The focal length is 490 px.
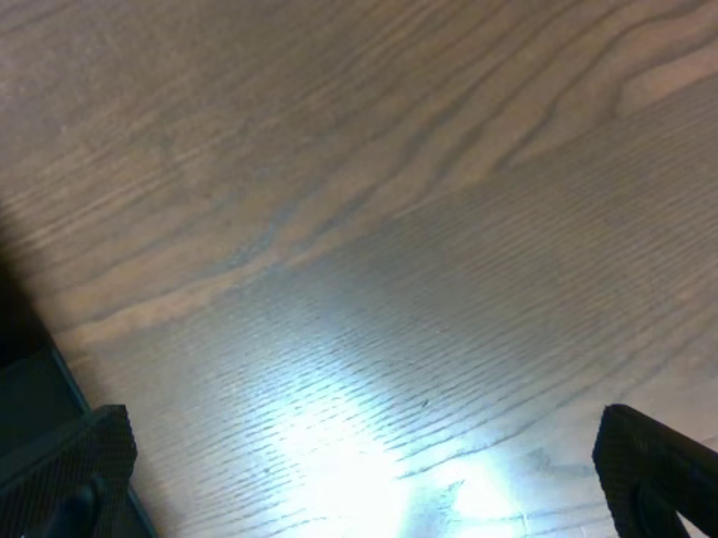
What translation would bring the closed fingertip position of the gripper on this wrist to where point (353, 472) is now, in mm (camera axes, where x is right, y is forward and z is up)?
(-4, 235, -104)

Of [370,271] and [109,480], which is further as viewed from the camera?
[370,271]

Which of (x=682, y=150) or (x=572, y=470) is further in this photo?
(x=572, y=470)

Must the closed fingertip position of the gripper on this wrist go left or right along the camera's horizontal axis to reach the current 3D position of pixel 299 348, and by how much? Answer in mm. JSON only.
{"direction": "left", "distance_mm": 38}

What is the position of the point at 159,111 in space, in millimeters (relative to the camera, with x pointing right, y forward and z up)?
(-119, 288, 94)

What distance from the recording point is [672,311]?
0.988ft

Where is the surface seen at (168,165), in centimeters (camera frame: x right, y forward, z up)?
(-11.6, 29.4, 6.3)

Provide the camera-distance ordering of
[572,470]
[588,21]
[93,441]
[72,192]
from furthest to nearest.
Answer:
[572,470] → [72,192] → [588,21] → [93,441]

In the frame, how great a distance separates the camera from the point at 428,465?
1.071 feet

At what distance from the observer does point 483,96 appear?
280 millimetres

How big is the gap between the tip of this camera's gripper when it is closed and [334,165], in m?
0.219

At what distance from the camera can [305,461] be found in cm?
32.9

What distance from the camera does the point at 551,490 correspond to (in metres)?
0.327

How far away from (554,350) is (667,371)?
0.246 ft

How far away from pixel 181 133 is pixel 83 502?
0.248 metres

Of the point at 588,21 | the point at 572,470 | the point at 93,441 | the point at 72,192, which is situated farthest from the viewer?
the point at 572,470

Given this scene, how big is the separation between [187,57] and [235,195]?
83 millimetres

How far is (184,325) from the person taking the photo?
12.33 inches

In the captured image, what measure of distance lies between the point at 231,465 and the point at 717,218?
34.8cm

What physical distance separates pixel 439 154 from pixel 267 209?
0.357ft

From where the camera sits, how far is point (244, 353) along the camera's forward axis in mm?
315

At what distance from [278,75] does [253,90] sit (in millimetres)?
17

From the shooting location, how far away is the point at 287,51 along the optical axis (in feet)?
0.916

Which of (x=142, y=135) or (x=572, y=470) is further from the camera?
(x=572, y=470)

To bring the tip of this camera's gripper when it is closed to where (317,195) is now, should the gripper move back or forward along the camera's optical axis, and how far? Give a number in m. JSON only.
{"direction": "forward", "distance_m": 0.200}

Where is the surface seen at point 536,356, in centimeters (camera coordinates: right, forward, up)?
(11.3, 31.0, -5.6)

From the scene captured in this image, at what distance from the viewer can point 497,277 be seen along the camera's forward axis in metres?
0.301
